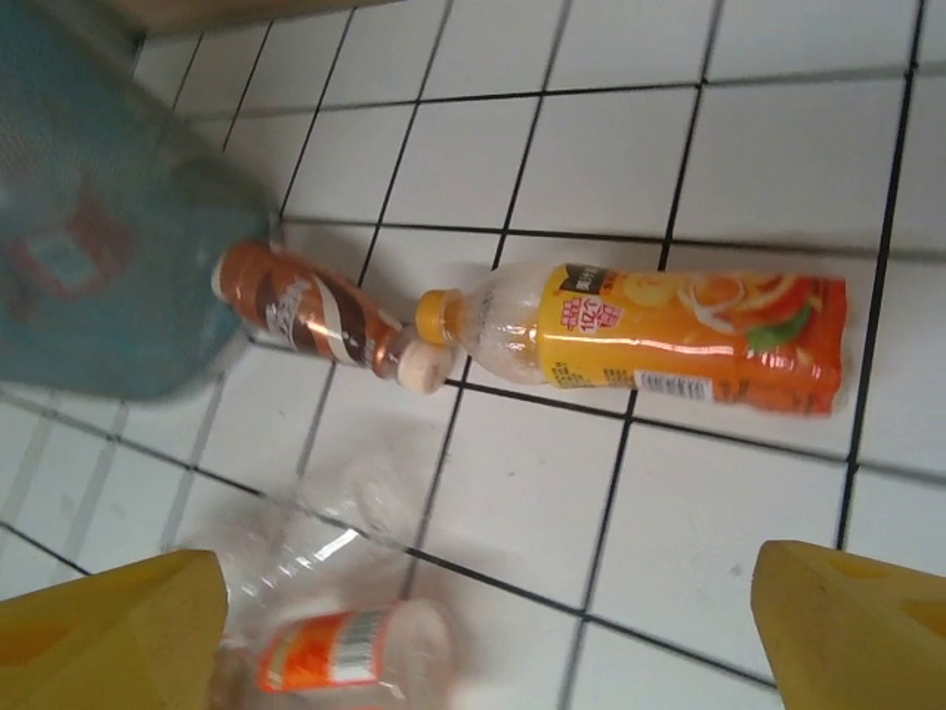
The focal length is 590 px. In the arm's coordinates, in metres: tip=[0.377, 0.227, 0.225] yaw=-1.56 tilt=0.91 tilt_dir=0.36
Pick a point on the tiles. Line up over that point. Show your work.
Tiles: pixel (739, 148)
Where the gripper would land: (666, 582)
Gap right in the picture: about 0.069 m
Gap up in the picture: about 0.219 m
Picture right, in the arm's axes = (cos(yaw), sin(yaw)) = (cos(-1.56), sin(-1.56)) = (0.011, -1.000)
Picture up, in the arm's axes = (-sin(yaw), cos(yaw)) = (1.000, 0.011)
Move = gap right * picture right + gap up * picture up = 0.069 * (0.011, -1.000) + 0.219 * (1.000, 0.011) = (0.220, -0.067) m
Target = tip + move = (0.377, 0.227) + (0.220, -0.067) = (0.597, 0.160) m
Distance to move = sqrt(0.220^2 + (-0.067)^2) = 0.230 m
Lined up before moving (within 0.02 m)? 0.230 >= 0.02, so no
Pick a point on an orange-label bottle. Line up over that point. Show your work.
Orange-label bottle: pixel (651, 333)
Where the gripper would land: (666, 582)
Gap right in the picture: about 0.015 m, after correcting for the viewing angle (in raw pixels, the point is left of the landing spot)
Gap up in the picture: about 0.099 m
Picture right, in the arm's axes = (cos(yaw), sin(yaw)) = (cos(-1.56), sin(-1.56)) = (0.011, -1.000)
Picture up, in the arm's axes = (-sin(yaw), cos(yaw)) = (1.000, 0.011)
Move = gap right * picture right + gap up * picture up = 0.015 * (0.011, -1.000) + 0.099 * (1.000, 0.011) = (0.099, -0.014) m
Target = tip + move = (0.377, 0.227) + (0.099, -0.014) = (0.476, 0.213) m
Distance to move = sqrt(0.099^2 + (-0.014)^2) = 0.100 m
Lined up before moving (within 0.02 m)? 0.100 >= 0.02, so no
